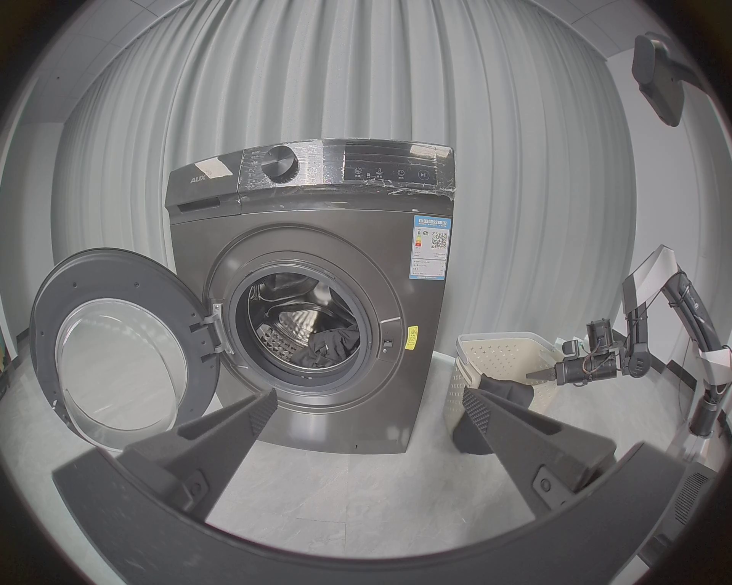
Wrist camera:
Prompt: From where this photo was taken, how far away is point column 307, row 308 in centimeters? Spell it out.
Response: Seventy centimetres

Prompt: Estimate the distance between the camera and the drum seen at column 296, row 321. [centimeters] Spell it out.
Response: Seventy-two centimetres

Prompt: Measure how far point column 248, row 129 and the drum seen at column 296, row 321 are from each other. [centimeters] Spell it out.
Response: Ninety-one centimetres

